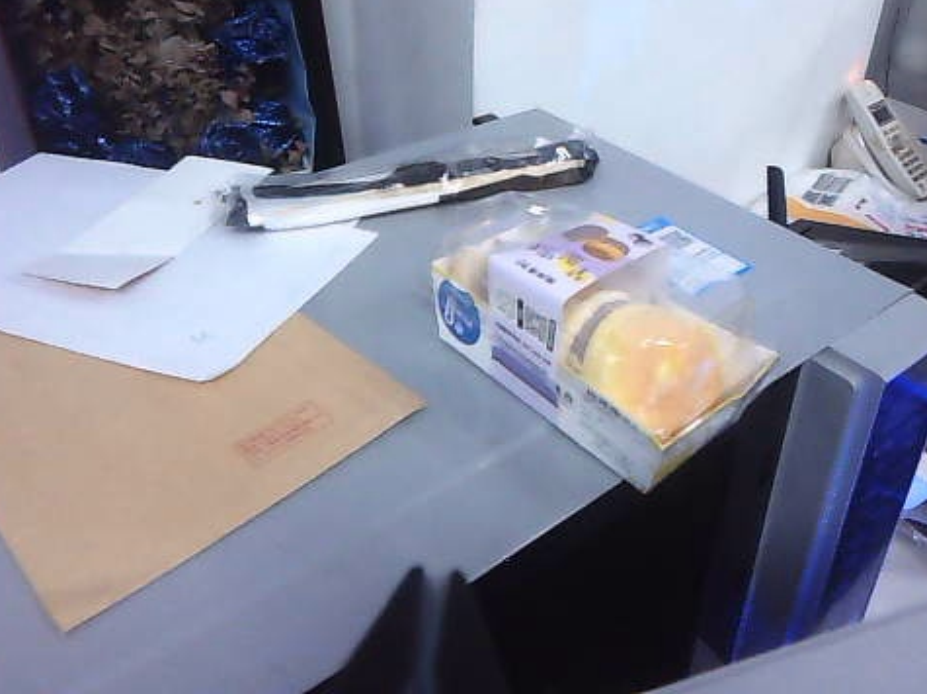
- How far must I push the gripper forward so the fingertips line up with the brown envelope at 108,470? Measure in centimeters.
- 17.1 cm from the fingertips.
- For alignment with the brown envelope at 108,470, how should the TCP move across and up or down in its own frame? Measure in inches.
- The in-plane displacement from the gripper axis to the brown envelope at 108,470 amounts to 5.5 in to the left and 5.9 in down.
